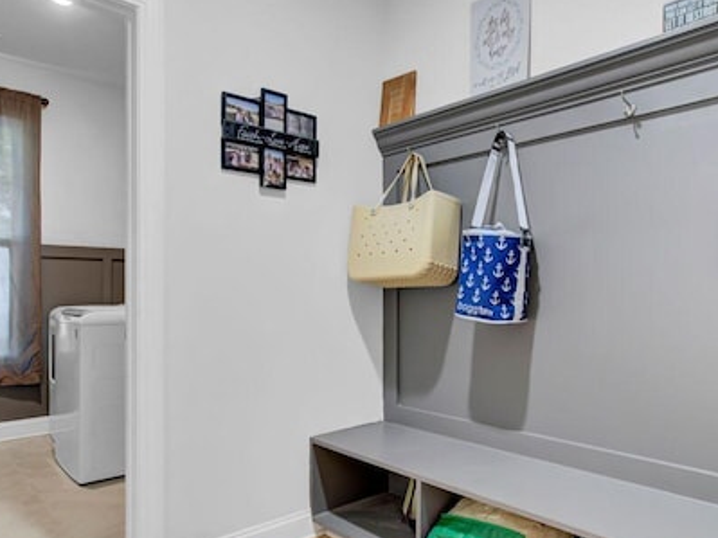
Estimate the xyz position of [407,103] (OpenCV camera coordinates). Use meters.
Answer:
(0.22, -0.73, 2.50)

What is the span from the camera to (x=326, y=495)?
7.55 ft

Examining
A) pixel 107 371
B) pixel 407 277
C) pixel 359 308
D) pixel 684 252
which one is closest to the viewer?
pixel 684 252

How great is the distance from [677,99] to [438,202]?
32.4 inches

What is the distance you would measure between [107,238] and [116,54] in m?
1.35

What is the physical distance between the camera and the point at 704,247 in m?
1.57

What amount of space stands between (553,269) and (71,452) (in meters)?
2.78

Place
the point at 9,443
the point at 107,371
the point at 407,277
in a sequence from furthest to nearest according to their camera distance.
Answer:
the point at 9,443 → the point at 107,371 → the point at 407,277

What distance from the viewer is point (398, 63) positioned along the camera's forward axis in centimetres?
259

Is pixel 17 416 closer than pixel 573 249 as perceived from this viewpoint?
No

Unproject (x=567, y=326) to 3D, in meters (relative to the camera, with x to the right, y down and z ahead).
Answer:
(0.74, 0.21, 1.88)

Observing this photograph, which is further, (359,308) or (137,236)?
(359,308)

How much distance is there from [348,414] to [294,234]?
33.1 inches

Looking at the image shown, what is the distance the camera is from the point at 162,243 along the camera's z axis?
6.26 feet

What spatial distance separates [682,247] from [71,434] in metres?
3.12

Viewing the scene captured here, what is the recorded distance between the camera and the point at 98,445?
2.96m

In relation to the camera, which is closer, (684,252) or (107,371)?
(684,252)

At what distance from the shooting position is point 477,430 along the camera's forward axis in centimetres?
214

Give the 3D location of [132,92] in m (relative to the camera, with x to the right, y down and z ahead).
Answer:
(-0.76, -0.59, 1.91)

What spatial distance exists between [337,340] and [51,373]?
7.22ft

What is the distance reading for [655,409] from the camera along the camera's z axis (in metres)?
1.64

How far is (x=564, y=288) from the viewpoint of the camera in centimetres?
190

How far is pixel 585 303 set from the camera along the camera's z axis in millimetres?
1841
